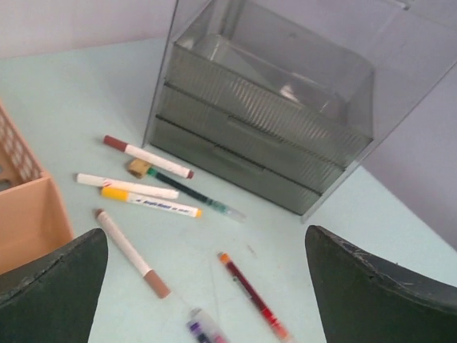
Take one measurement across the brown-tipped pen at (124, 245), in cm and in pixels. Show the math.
Actual size: about 12.4 cm
Endpoints: (96, 211), (166, 296)
Apparent size = sqrt((166 - 96)^2 + (296 - 211)^2) = 110 px
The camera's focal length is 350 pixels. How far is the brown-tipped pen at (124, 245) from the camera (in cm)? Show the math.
Depth = focal length * actual size / apparent size = 350 * 12.4 / 110 = 39.5 cm
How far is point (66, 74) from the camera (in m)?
0.519
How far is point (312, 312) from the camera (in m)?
0.404
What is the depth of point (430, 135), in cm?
57.2
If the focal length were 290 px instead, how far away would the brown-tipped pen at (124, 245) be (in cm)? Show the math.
Depth = focal length * actual size / apparent size = 290 * 12.4 / 110 = 32.7 cm
